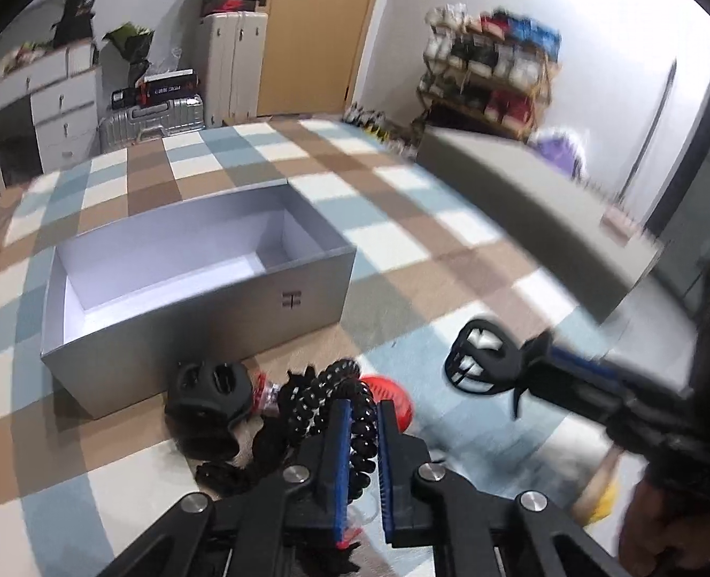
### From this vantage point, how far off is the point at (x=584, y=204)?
Its depth is about 19.0 inches.

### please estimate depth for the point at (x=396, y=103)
It's 79.1 inches away.

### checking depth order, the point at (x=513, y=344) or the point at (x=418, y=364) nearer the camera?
The point at (x=513, y=344) is closer.

